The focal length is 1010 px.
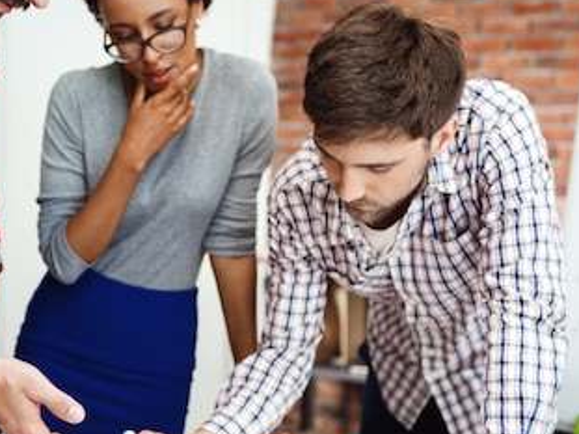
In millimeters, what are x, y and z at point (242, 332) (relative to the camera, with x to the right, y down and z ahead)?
(-89, 221, 1943)

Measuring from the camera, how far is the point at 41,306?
6.26 feet

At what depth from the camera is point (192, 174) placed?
187cm

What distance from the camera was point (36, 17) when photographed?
355cm

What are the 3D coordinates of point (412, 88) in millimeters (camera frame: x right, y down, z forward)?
(165, -174, 1391)

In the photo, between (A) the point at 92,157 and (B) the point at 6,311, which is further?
(B) the point at 6,311

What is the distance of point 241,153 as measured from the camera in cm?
193

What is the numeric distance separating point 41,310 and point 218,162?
0.44 metres

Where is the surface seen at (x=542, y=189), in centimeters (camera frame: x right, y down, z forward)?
(36, -4, 149)

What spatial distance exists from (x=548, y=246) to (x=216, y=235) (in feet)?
2.20

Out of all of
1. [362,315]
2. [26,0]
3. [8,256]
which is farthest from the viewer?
[362,315]

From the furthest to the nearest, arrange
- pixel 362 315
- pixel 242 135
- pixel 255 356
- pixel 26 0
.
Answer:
pixel 362 315 → pixel 242 135 → pixel 255 356 → pixel 26 0

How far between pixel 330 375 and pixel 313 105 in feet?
9.52

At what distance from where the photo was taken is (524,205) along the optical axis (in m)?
1.47

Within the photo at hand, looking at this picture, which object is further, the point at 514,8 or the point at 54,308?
the point at 514,8

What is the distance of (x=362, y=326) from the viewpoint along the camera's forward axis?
14.0 ft

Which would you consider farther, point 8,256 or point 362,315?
point 362,315

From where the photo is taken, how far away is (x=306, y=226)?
1.62m

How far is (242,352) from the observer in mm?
1945

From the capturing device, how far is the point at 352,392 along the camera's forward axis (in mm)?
4594

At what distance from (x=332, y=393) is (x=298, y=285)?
3.11 m

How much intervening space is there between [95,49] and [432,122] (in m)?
2.56

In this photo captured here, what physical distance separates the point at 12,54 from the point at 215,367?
1.56 metres
